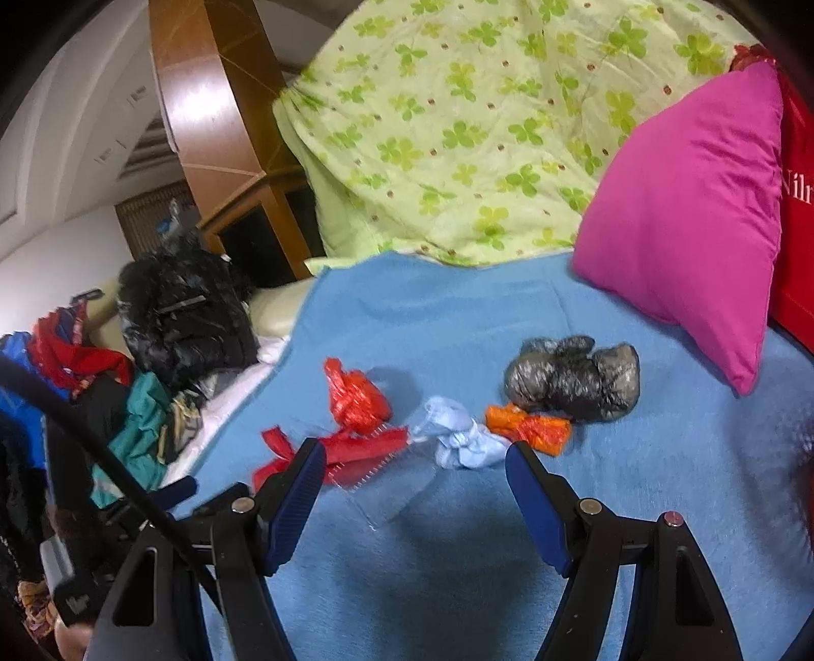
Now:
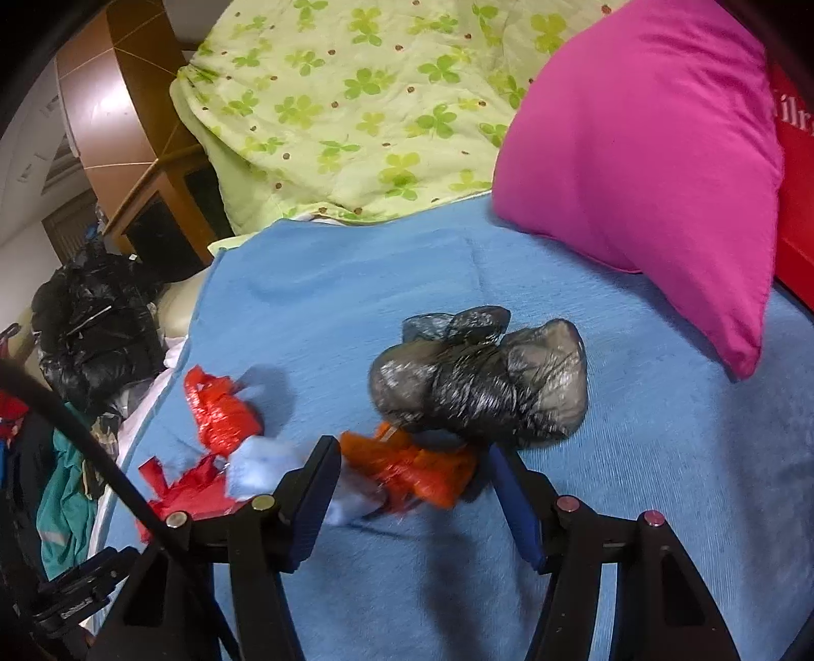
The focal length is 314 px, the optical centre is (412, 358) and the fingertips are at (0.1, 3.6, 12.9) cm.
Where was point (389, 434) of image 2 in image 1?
[516, 410]
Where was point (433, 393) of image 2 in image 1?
[552, 381]
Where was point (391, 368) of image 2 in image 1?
[526, 365]
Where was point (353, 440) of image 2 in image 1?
[496, 410]
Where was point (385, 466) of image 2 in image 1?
[518, 425]
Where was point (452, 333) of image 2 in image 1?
[559, 349]
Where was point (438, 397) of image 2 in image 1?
[555, 384]
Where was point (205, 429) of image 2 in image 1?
[345, 406]
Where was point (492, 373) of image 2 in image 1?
[588, 371]
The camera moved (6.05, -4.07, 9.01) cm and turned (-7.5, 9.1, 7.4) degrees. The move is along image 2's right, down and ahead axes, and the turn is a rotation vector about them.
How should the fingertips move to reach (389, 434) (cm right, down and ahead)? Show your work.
Same point in image 1: (516, 410)
Lens distortion: small
Corrected for the turn = (516, 410) rotated by (7.5, -9.1, -7.4) degrees = (465, 357)
Shift in y = 357 - 434 = -77 px
Pixels from centre = 357 - 358 = -1 px
Depth = (focal length * move down - pixels from centre * move ahead) / shift = (314 * (-4.07) - (-1) * 9.01) / (-77) = (-1277.98 - (-9.01)) / (-77) = -1268.97 / (-77) = 16.5 cm
Right of the camera = (x - centre x) * depth / focal length = (389 - 412) * 16.5 / 314 = -1.2 cm
Down from the camera = (y - centre y) * depth / focal length = (434 - 358) * 16.5 / 314 = 4.0 cm
Offset = (right, down, depth) - fingertips = (-1.2, 4.0, 16.5) - (0.1, 3.6, 12.9) = (-1.3, 0.4, 3.6) cm
Between the fingers? no
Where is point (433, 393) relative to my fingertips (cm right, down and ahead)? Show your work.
Same point in image 1: (552, 381)
Lens distortion: small
Corrected for the turn = (552, 381) rotated by (7.5, -9.1, -7.4) degrees = (495, 326)
Shift in y = 326 - 393 = -67 px
Pixels from centre = 326 - 358 = -32 px
Depth = (focal length * move down - pixels from centre * move ahead) / shift = (314 * (-4.07) - (-32) * 9.01) / (-67) = (-1277.98 - (-288.32)) / (-67) = -989.66 / (-67) = 14.8 cm
Right of the camera = (x - centre x) * depth / focal length = (433 - 412) * 14.8 / 314 = 1.0 cm
Down from the camera = (y - centre y) * depth / focal length = (393 - 358) * 14.8 / 314 = 1.6 cm
Offset = (right, down, depth) - fingertips = (1.0, 1.6, 14.8) - (0.1, 3.6, 12.9) = (0.9, -2.0, 1.9) cm
Between the fingers? no
